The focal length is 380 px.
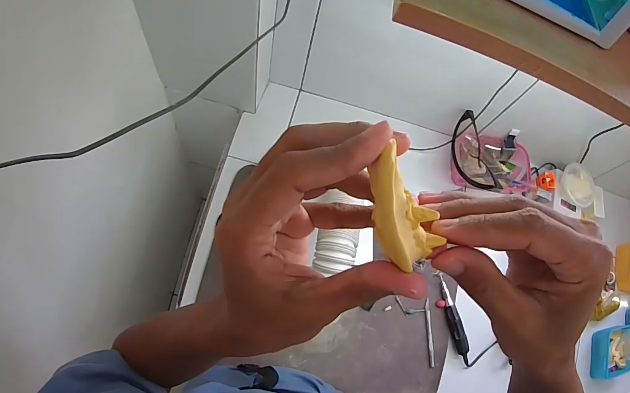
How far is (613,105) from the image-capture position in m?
0.185

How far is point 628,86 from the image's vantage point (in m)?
0.187

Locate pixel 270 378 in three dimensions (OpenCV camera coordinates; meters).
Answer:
(-0.061, 0.252, 0.474)

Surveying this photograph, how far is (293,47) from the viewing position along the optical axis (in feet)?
2.302

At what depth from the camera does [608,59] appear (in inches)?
7.52

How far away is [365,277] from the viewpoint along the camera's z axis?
0.526 ft

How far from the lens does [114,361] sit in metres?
0.285

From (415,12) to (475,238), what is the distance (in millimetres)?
118

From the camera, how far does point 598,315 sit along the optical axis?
702 millimetres

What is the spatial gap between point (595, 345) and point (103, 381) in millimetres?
999

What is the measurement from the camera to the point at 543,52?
17.6 centimetres

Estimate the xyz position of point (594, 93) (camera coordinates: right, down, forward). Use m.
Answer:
(0.176, -0.060, 0.183)

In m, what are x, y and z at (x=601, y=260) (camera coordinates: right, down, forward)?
(0.130, 0.033, 0.135)

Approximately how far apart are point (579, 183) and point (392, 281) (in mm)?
784

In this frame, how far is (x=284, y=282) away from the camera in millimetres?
173
